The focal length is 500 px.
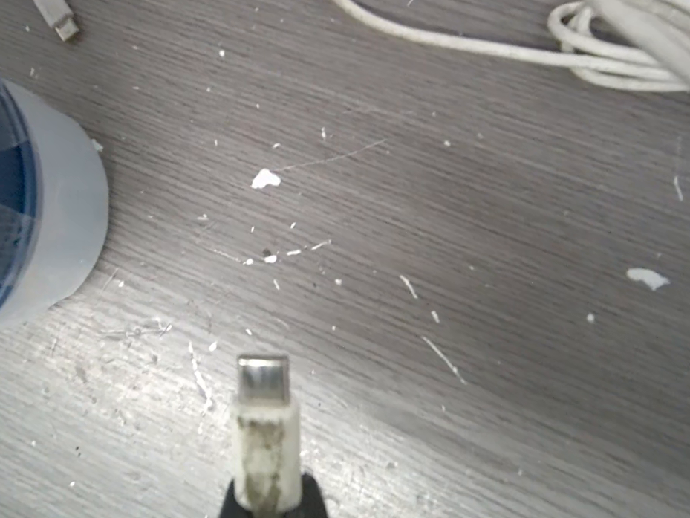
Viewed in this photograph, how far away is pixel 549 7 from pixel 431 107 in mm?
51

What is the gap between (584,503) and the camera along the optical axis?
0.613 feet

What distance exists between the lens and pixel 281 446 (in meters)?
0.079

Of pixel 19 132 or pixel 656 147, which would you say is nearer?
pixel 19 132

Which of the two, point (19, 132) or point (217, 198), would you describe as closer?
point (19, 132)

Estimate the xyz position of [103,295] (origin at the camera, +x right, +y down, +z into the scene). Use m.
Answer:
(-0.096, 0.013, 0.189)

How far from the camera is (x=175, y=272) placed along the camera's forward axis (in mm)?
187

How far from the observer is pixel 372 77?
18.2cm

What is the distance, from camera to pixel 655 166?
0.593 ft

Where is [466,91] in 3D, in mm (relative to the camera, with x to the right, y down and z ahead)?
(42, -56, 181)

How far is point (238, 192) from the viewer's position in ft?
0.608

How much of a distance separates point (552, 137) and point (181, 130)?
13.5cm

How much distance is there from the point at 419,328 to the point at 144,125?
12.7 centimetres

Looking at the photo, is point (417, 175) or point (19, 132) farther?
point (417, 175)

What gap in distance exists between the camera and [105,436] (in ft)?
0.628

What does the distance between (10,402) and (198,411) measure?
80mm

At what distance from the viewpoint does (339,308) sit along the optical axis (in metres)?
0.186

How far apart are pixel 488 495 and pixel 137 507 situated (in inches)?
5.11

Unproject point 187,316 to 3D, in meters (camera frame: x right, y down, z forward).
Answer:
(-0.062, 0.020, 0.188)

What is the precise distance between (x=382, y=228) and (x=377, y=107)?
0.041 meters

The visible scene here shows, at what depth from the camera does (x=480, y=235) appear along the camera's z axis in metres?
0.183
